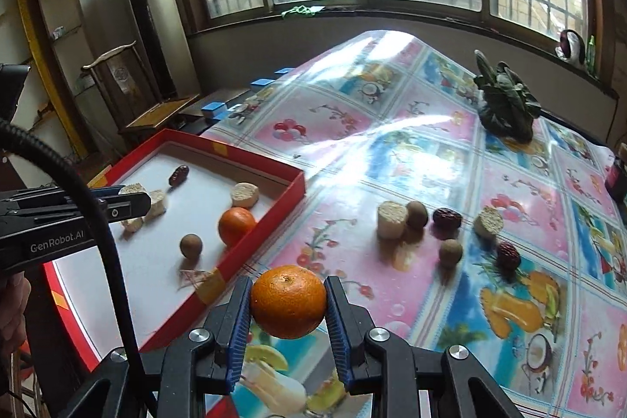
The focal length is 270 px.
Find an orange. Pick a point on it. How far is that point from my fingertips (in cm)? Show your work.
Where the fingertips would meet: at (285, 291), depth ~ 12.9 cm
Orange: at (288, 302), depth ~ 10.1 cm
Forward = object depth - fingertip depth = 10.1 - 12.9 = -2.8 cm
Right of the fingertips ~ 0.1 cm
Down from the fingertips ~ -0.3 cm
Distance = sqrt(forward**2 + right**2 + down**2) = sqrt((-2.8)**2 + 0.1**2 + (-0.3)**2) = 2.8 cm
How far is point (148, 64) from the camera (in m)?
1.445
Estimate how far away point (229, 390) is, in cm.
6.4
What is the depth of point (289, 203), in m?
0.252
